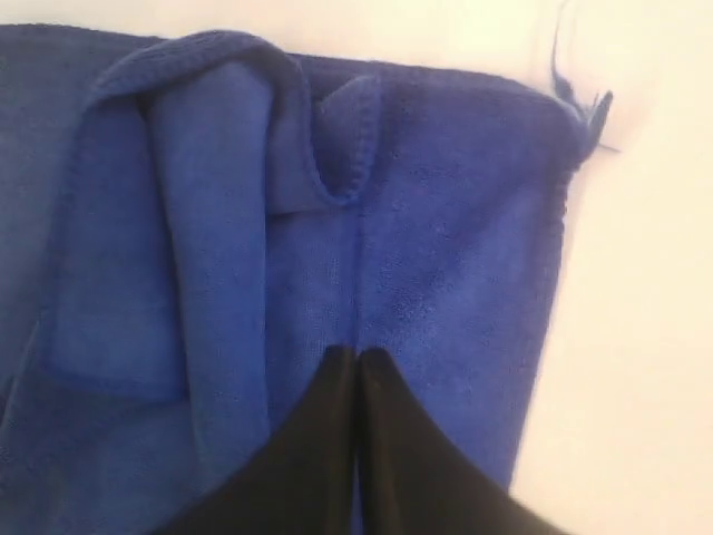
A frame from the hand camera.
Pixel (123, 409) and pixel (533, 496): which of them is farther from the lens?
Pixel (123, 409)
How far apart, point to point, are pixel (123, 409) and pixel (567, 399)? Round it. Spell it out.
Seventeen centimetres
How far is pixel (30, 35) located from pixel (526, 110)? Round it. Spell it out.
Twenty-two centimetres
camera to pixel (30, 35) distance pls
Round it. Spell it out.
Twenty-five centimetres
